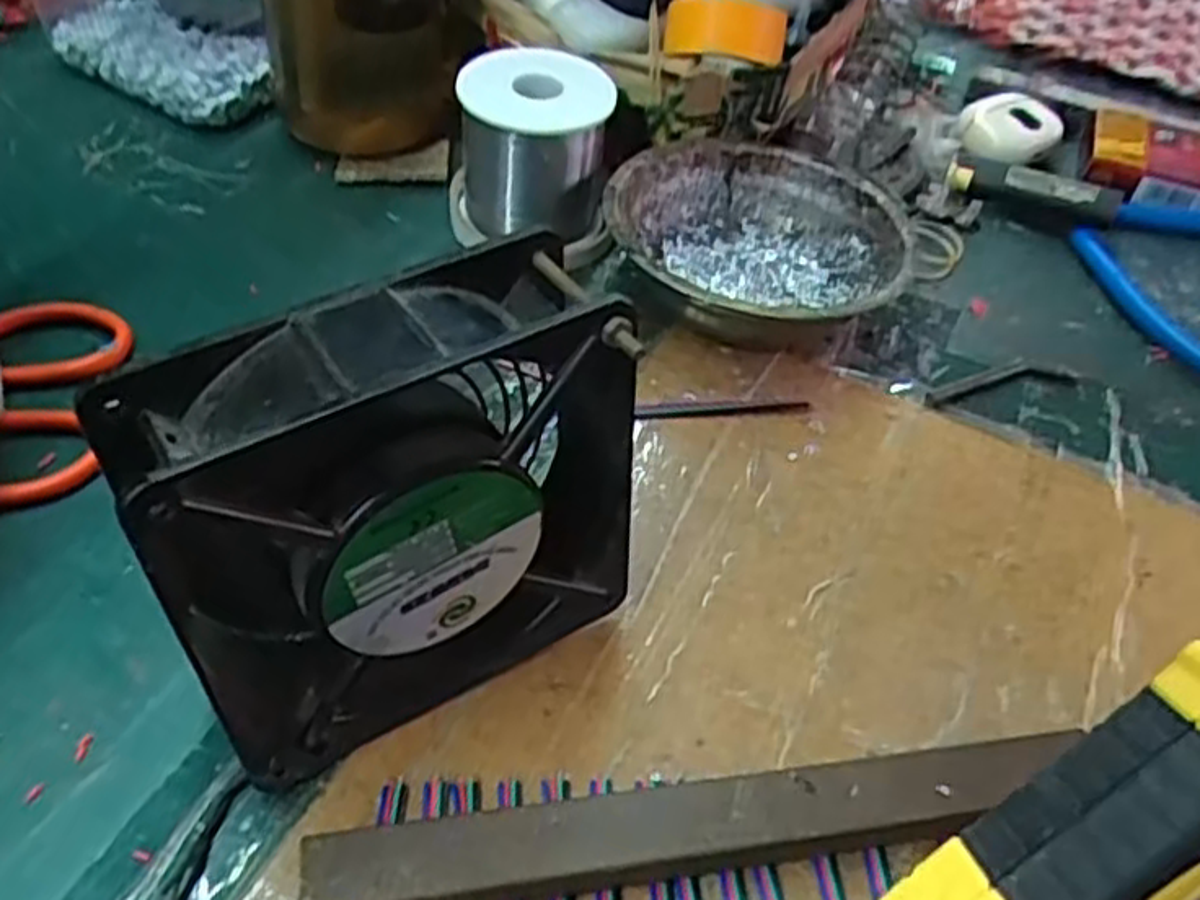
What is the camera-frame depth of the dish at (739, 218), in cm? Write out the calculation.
Opposite edges: (603, 205), (913, 261)
Actual size across the line of sight ≈ 13.3 cm
Size in pixels = √((913 − 603)² + (261 − 205)²) = 315 px
Focal length ≈ 1000 px
Distance = focal length × actual size / size in pixels = 1000 × 13.3 / 315 = 42.2 cm
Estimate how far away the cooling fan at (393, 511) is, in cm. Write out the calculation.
Opposite edges: (155, 598), (643, 352)
Actual size across the line of sight ≈ 14.2 cm
Size in pixels = √((643 − 155)² + (598 − 352)²) = 546 px
Distance = focal length × actual size / size in pixels = 1000 × 14.2 / 546 = 26.0 cm
